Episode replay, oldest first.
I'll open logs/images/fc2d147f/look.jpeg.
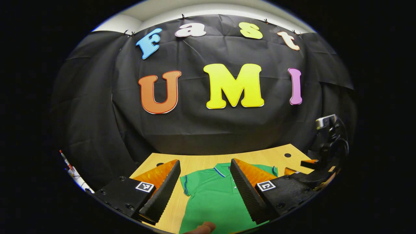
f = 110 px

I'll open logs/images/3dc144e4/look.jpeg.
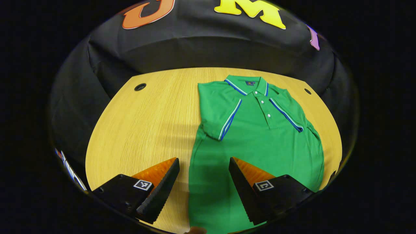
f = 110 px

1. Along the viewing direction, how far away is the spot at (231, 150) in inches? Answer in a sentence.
From the lens, the spot at (231, 150) is about 7.1 inches away.
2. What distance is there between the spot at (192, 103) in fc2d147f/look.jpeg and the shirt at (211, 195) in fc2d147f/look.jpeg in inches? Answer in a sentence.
Going straight from the spot at (192, 103) in fc2d147f/look.jpeg to the shirt at (211, 195) in fc2d147f/look.jpeg covers 20.7 inches.
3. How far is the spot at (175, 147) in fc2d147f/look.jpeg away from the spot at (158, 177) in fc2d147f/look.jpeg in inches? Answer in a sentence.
distance from the spot at (175, 147) in fc2d147f/look.jpeg to the spot at (158, 177) in fc2d147f/look.jpeg is roughly 23.5 inches
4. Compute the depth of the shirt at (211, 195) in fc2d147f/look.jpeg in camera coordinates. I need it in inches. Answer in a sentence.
The range from the camera to the shirt at (211, 195) in fc2d147f/look.jpeg is 12.6 inches.
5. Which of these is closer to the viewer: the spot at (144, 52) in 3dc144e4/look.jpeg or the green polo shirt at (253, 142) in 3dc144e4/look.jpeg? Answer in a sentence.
Of the spot at (144, 52) in 3dc144e4/look.jpeg and the green polo shirt at (253, 142) in 3dc144e4/look.jpeg, nearest the camera position is the green polo shirt at (253, 142) in 3dc144e4/look.jpeg.
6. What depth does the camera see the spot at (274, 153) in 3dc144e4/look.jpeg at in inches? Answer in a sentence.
In camera coordinates, the spot at (274, 153) in 3dc144e4/look.jpeg has a depth of 6.7 inches.
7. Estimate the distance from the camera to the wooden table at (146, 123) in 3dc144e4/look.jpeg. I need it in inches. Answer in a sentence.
The depth at the wooden table at (146, 123) in 3dc144e4/look.jpeg is 8.9 inches.
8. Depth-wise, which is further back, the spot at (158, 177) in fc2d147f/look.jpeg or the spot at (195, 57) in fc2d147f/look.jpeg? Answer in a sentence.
Of the spot at (158, 177) in fc2d147f/look.jpeg and the spot at (195, 57) in fc2d147f/look.jpeg, the one farther from the camera is the spot at (195, 57) in fc2d147f/look.jpeg.
